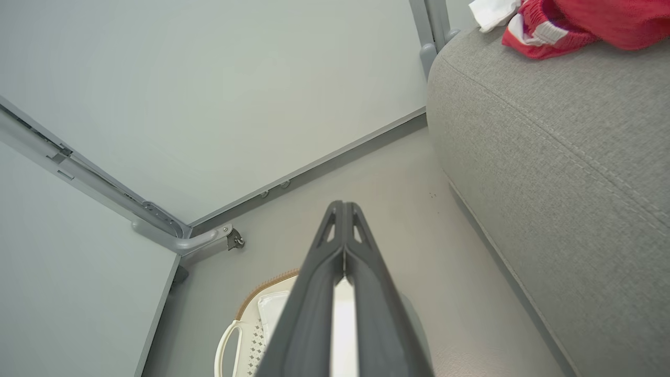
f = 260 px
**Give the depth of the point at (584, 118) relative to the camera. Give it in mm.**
194 mm

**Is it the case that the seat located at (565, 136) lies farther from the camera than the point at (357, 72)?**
No

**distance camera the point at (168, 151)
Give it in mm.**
735 mm

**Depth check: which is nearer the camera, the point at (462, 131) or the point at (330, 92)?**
The point at (462, 131)

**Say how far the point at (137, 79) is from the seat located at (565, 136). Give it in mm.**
801 mm

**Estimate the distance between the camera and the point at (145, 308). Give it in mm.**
672 mm

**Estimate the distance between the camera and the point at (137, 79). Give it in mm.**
602 mm

